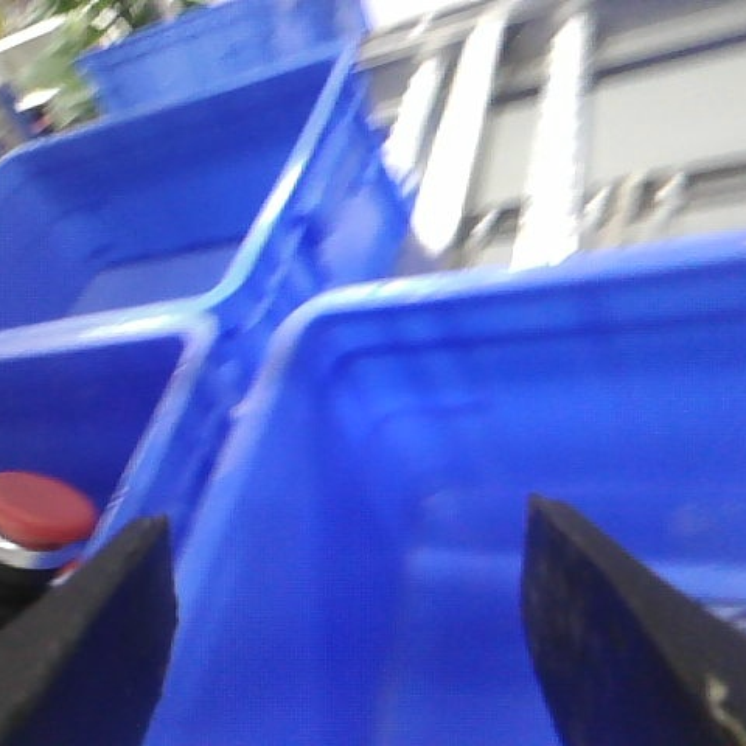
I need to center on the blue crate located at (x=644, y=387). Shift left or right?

right

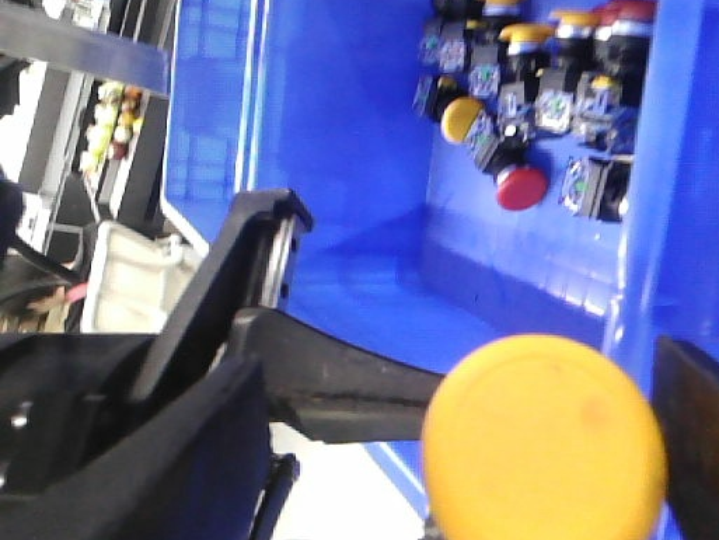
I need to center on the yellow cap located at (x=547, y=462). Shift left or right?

right

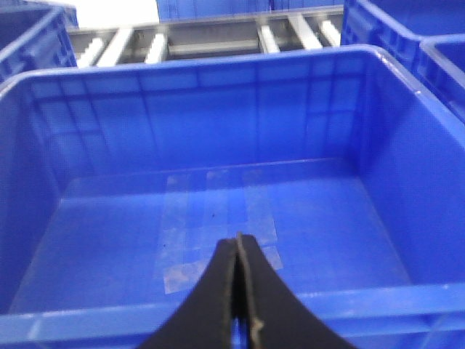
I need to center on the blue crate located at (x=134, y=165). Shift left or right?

left

